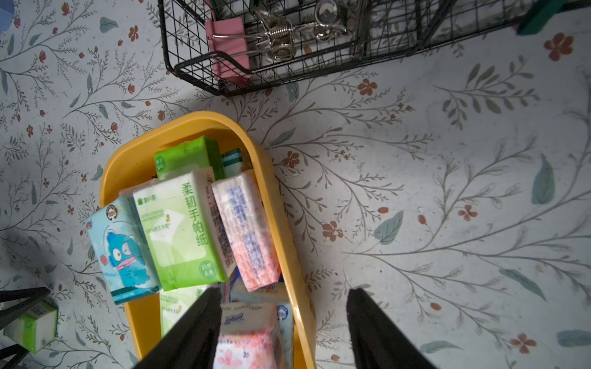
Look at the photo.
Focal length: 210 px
- Which is closer to your fingertips, the floral cloth at (429,152) or the green packet at (195,154)?
- The green packet.
- How far apart are the jaw tips and the pale blue packet at (114,226)?
- 0.149 m.
